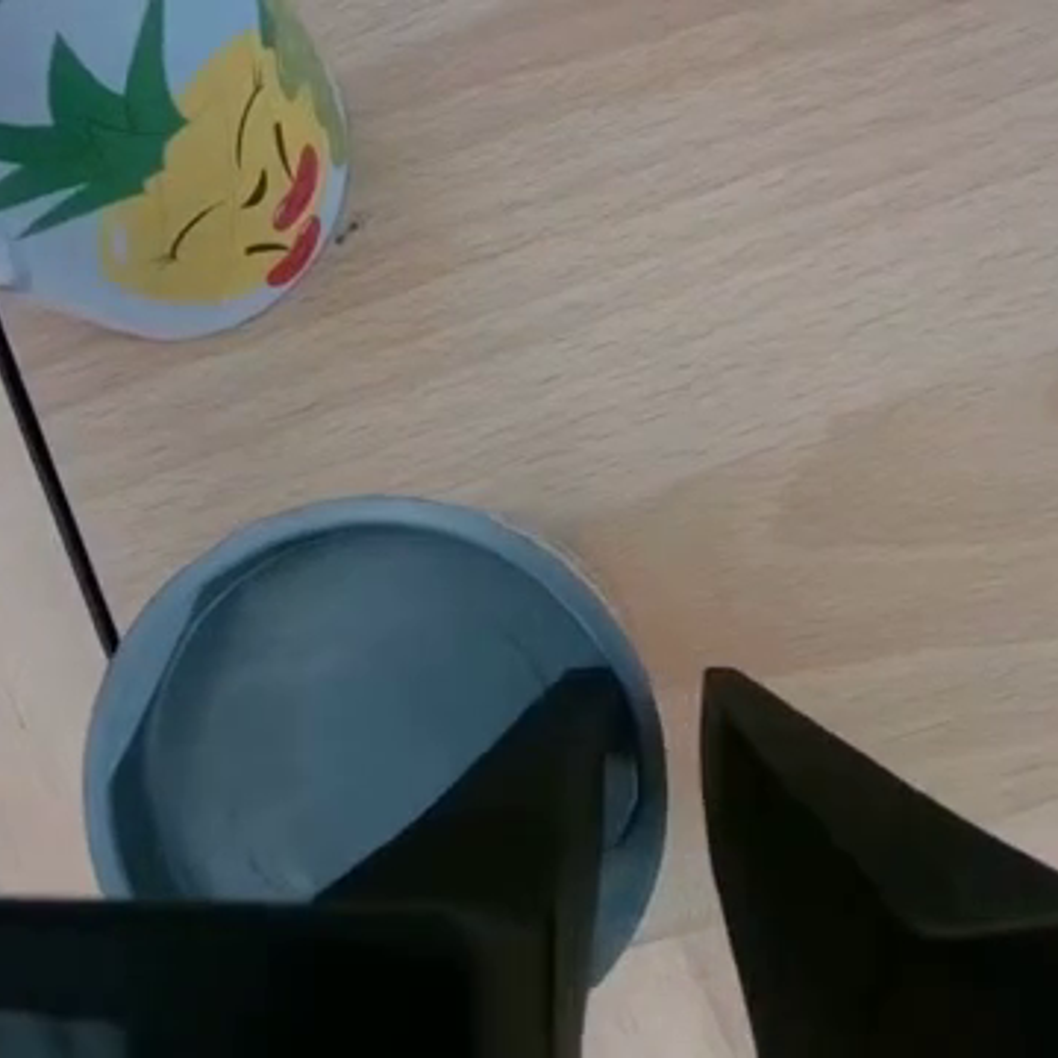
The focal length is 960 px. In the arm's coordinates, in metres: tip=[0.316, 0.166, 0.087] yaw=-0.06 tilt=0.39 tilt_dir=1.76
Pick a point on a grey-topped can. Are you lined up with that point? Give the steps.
Grey-topped can: pixel (360, 721)
Where the gripper would land: (651, 660)
Gap right in the image ≈ -0.035 m
Gap up in the image ≈ -0.003 m
Image right, in the arm's axes = (cos(yaw), sin(yaw)) = (cos(-0.06), sin(-0.06)) = (0.998, -0.060)
Image up, in the arm's axes = (-sin(yaw), cos(yaw)) = (0.060, 0.998)
Move = gap right × image right + gap up × image up = -0.035 × (0.998, -0.060) + (-0.003) × (0.060, 0.998) = (-0.035, -0.001) m
New position = tip + move = (0.316, 0.166) + (-0.035, -0.001) = (0.281, 0.165) m
Distance to move = √((-0.035)² + (-0.001)²) = 0.035 m
Lined up (within 0.02 m)? 0.035 ≥ 0.02, so no
